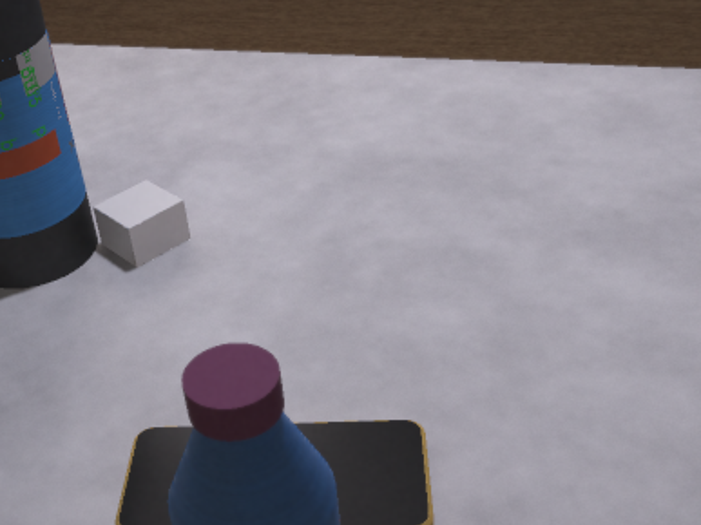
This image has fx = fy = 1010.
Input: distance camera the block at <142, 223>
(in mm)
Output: ~641mm
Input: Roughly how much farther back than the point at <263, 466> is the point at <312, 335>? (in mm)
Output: ~278mm
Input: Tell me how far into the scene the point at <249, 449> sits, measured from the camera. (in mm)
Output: ~305mm
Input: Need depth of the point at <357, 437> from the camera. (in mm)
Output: ~505mm
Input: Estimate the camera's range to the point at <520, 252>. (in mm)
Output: ~639mm
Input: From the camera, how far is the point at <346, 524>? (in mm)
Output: ~461mm
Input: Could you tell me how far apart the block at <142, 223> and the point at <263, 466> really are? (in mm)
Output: ~361mm
